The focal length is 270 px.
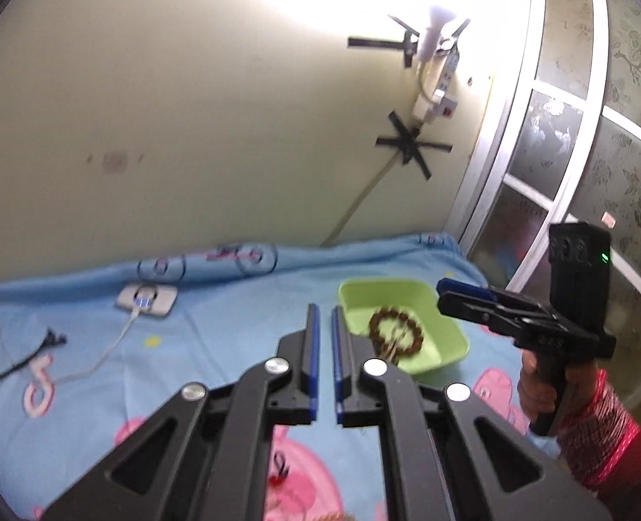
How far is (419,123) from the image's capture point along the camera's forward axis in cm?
44.2

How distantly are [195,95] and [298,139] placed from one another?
165 mm

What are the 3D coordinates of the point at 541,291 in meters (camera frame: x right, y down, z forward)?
(0.553, 0.083, 0.497)

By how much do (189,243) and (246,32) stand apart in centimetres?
31.8

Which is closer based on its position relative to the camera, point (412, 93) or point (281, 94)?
point (281, 94)

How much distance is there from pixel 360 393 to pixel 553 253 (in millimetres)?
239

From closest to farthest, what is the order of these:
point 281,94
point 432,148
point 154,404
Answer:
1. point 154,404
2. point 281,94
3. point 432,148

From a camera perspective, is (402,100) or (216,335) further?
(402,100)

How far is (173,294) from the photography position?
1.198 feet

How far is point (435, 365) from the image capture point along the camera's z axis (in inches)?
11.50

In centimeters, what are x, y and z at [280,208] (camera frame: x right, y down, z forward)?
(-6.6, -8.5, 42.8)

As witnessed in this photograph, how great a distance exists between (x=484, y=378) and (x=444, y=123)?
50.3cm

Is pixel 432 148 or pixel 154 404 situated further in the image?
pixel 432 148

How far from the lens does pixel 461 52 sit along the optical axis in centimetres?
37.7

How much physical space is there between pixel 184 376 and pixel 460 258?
2.057 feet

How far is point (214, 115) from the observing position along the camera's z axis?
290 mm

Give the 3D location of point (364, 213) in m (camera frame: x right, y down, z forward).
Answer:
(0.089, -0.093, 0.525)

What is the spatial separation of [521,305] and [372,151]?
358 millimetres

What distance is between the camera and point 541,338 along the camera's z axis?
0.120 m

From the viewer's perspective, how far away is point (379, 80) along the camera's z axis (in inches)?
14.11

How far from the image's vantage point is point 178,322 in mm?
334

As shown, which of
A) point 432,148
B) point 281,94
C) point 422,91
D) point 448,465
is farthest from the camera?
point 432,148

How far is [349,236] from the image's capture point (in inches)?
21.30
